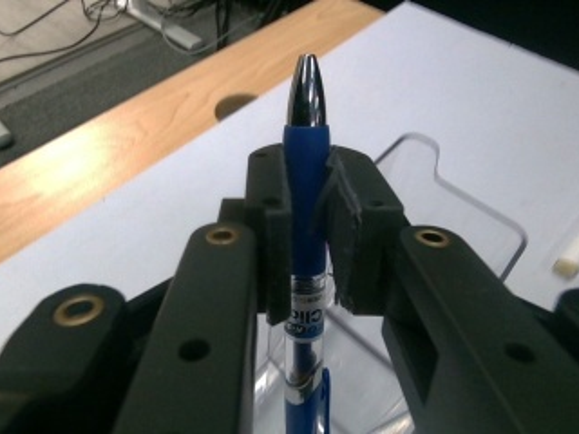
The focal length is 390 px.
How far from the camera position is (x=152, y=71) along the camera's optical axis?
4.527ft

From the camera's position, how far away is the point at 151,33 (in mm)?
1526

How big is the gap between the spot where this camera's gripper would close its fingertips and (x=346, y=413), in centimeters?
13.2

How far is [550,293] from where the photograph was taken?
0.777 feet

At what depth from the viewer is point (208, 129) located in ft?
1.103

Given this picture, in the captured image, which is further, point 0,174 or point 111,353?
point 0,174

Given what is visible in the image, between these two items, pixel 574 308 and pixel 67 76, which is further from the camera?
pixel 67 76

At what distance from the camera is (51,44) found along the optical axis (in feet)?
4.709

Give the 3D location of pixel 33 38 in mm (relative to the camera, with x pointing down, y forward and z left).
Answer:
(-675, 1448, 970)

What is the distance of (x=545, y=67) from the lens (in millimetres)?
386

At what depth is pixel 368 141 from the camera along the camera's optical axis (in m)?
0.308

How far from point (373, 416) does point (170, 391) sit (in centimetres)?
17.1

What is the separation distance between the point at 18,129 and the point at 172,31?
0.663 m

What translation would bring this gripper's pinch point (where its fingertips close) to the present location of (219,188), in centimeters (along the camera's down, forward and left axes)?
(-1.5, 16.3, 5.0)

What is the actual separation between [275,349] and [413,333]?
0.453 feet

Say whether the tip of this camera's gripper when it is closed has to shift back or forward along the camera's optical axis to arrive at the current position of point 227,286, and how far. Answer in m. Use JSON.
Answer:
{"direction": "back", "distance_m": 0.043}

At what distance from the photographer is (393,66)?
374 millimetres

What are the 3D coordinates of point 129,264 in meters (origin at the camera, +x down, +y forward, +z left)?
(0.029, 0.232, 0.096)

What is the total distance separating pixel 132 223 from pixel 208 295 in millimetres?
206

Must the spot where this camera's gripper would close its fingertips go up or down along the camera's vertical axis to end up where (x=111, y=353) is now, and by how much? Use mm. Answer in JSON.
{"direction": "down", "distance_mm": 25}

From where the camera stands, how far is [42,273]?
0.224 metres

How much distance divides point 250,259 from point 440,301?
1.30 inches

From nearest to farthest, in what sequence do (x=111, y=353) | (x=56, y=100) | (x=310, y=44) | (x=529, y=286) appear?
(x=111, y=353) → (x=529, y=286) → (x=310, y=44) → (x=56, y=100)

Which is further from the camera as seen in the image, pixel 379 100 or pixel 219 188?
pixel 379 100

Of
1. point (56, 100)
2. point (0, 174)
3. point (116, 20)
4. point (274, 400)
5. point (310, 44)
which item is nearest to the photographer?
point (274, 400)

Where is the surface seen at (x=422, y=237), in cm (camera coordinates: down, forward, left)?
(0.4, 8.1, -2.7)

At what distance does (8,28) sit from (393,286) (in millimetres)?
1937
